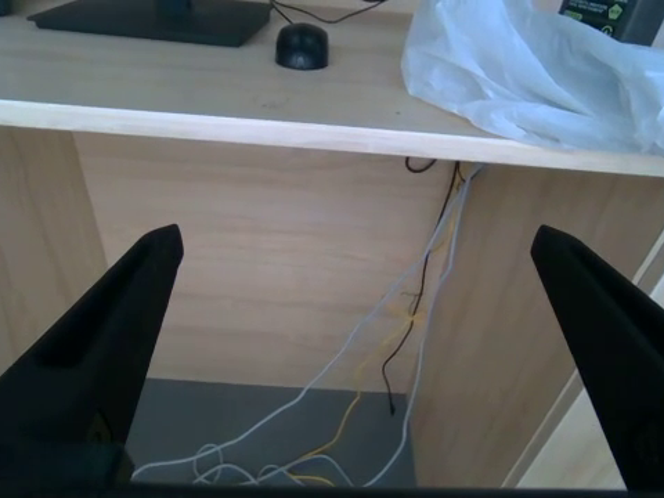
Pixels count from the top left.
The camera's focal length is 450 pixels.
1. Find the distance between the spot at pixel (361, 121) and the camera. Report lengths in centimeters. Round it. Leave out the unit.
33
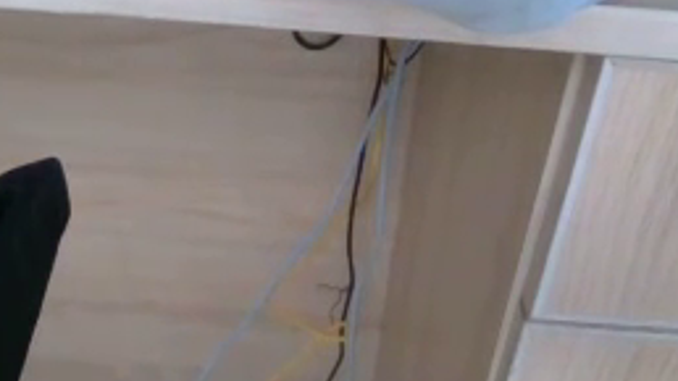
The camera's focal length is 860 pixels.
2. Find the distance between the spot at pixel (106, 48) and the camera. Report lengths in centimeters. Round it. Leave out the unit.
82
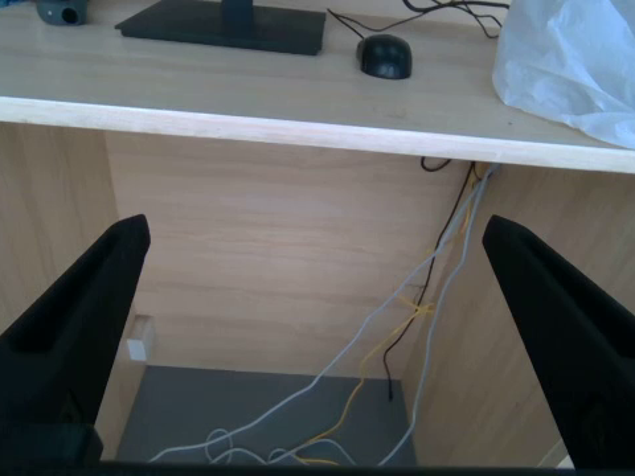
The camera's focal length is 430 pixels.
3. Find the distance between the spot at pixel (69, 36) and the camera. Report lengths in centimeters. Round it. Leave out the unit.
44
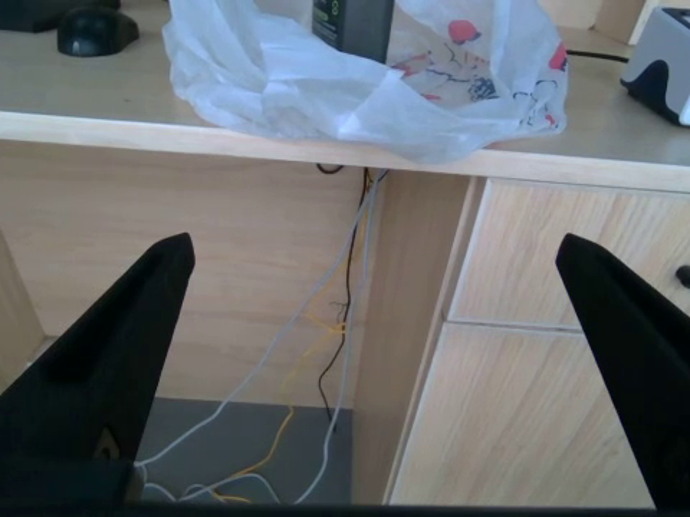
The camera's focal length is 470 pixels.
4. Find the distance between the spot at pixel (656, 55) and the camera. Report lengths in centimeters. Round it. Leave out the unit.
39
